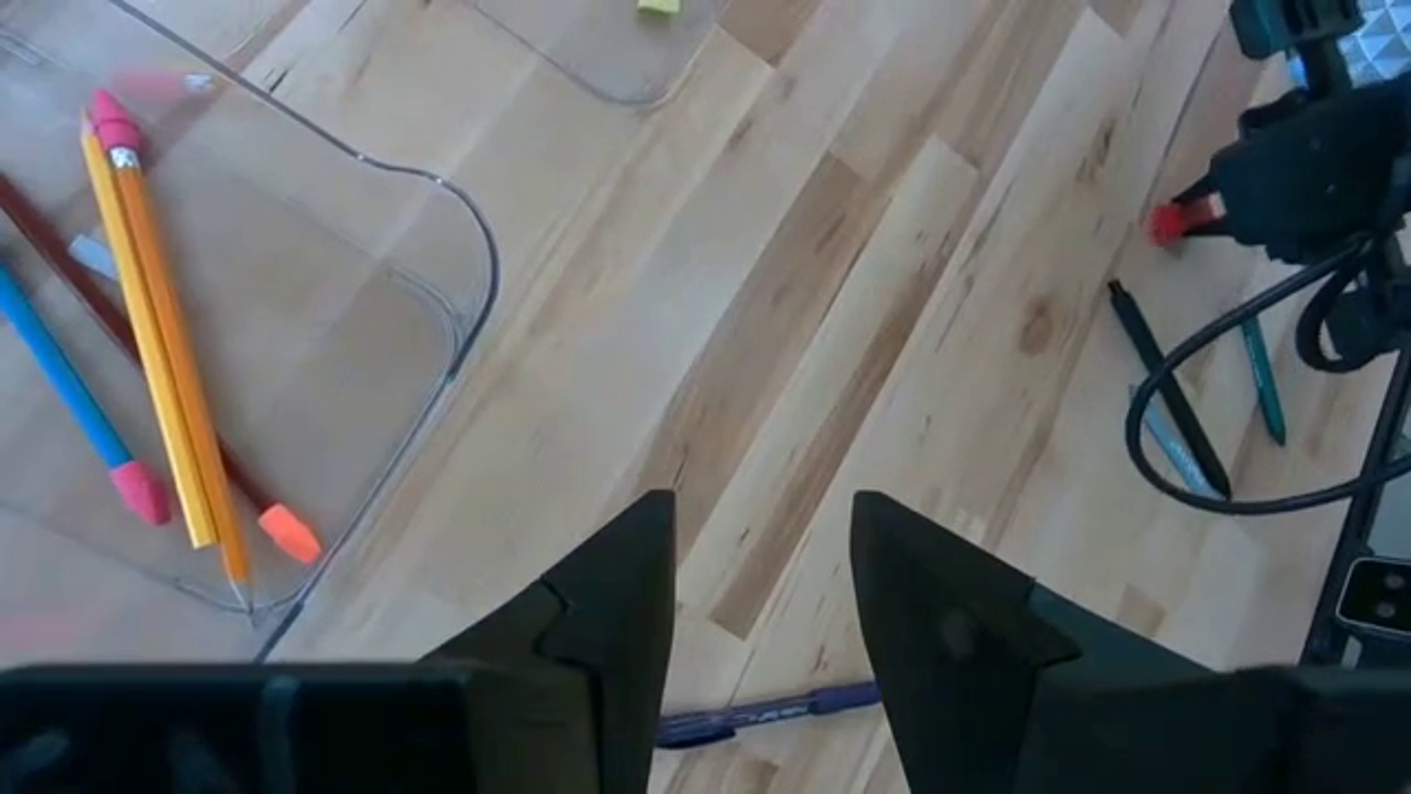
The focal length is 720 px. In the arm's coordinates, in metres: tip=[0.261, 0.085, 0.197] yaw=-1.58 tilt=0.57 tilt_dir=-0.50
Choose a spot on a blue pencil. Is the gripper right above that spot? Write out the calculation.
Blue pencil: pixel (135, 481)
Where the gripper would land: (596, 515)
Error right in the image ≈ -0.170 m
Error up in the image ≈ 0.013 m
Image right, in the arm's axes = (cos(yaw), sin(yaw)) = (cos(-1.58), sin(-1.58)) = (-0.009, -1.000)
Image up, in the arm's axes = (-sin(yaw), cos(yaw)) = (1.000, -0.009)
Move = error right × image right + error up × image up = -0.170 × (-0.009, -1.000) + 0.013 × (1.000, -0.009) = (0.015, 0.170) m
Goal = tip + move = (0.261, 0.085) + (0.015, 0.170) = (0.276, 0.255) m
Distance to move = √(0.015² + 0.170²) = 0.171 m
Lined up (within 0.02 m)? 0.171 ≥ 0.02, so no
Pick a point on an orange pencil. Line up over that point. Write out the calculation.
Orange pencil: pixel (208, 506)
Where the gripper would land: (596, 515)
Error right in the image ≈ -0.143 m
Error up in the image ≈ 0.004 m
Image right, in the arm's axes = (cos(yaw), sin(yaw)) = (cos(-1.58), sin(-1.58)) = (-0.009, -1.000)
Image up, in the arm's axes = (-sin(yaw), cos(yaw)) = (1.000, -0.009)
Move = error right × image right + error up × image up = -0.143 × (-0.009, -1.000) + 0.004 × (1.000, -0.009) = (0.005, 0.143) m
Goal = tip + move = (0.261, 0.085) + (0.005, 0.143) = (0.266, 0.228) m
Distance to move = √(0.005² + 0.143²) = 0.143 m
Lined up to begin with (within 0.02 m)? 0.143 ≥ 0.02, so no
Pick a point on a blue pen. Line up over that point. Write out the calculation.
Blue pen: pixel (697, 728)
Where the gripper would land: (596, 515)
Error right in the image ≈ 0.046 m
Error up in the image ≈ -0.094 m
Image right, in the arm's axes = (cos(yaw), sin(yaw)) = (cos(-1.58), sin(-1.58)) = (-0.009, -1.000)
Image up, in the arm's axes = (-sin(yaw), cos(yaw)) = (1.000, -0.009)
Move = error right × image right + error up × image up = 0.046 × (-0.009, -1.000) + (-0.094) × (1.000, -0.009) = (-0.094, -0.045) m
Goal = tip + move = (0.261, 0.085) + (-0.094, -0.045) = (0.167, 0.040) m
Distance to move = √((-0.094)² + (-0.045)²) = 0.104 m
Lined up to begin with (within 0.02 m)? 0.104 ≥ 0.02, so no
